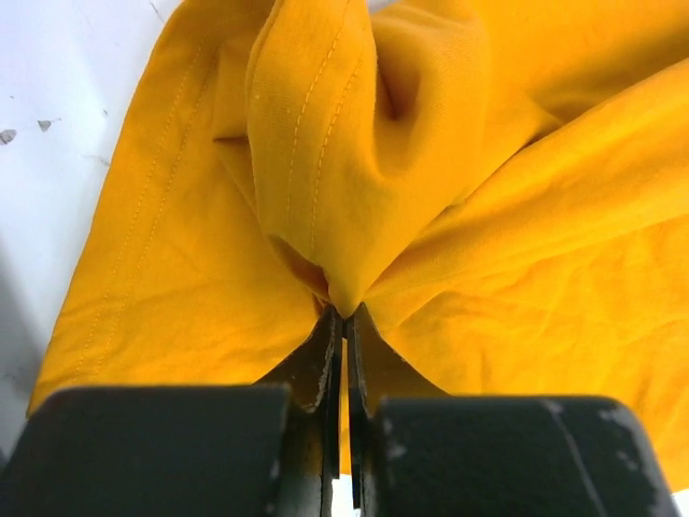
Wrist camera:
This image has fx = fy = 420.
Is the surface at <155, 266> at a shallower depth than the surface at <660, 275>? yes
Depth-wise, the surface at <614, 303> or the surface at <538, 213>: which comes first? surface at <538, 213>
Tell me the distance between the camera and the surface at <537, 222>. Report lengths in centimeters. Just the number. 15.9
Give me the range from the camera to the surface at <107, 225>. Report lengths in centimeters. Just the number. 15.3
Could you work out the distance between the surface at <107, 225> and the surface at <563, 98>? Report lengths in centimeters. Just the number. 18.0
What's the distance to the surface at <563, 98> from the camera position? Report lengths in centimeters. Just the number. 16.3
